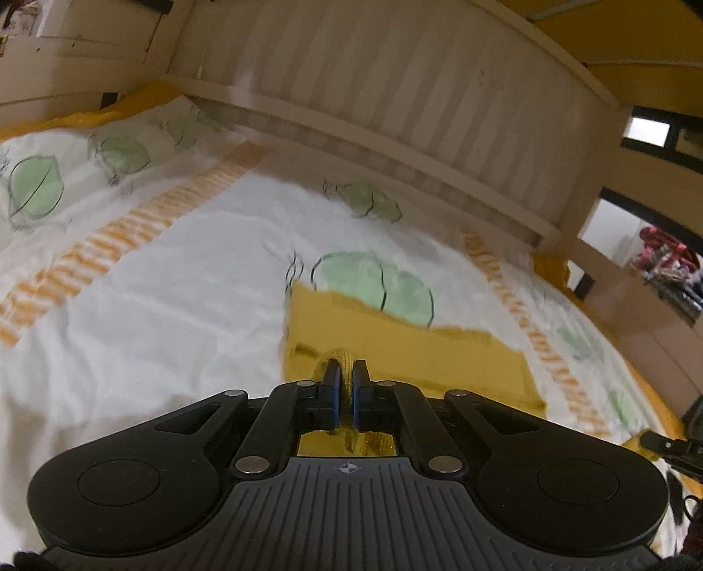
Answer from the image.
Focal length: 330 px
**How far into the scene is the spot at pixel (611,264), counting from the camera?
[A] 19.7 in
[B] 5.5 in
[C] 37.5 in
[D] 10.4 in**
[C] 37.5 in

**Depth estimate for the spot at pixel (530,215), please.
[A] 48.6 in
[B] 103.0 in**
[A] 48.6 in

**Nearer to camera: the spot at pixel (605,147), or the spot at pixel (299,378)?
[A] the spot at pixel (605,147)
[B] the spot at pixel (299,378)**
[B] the spot at pixel (299,378)

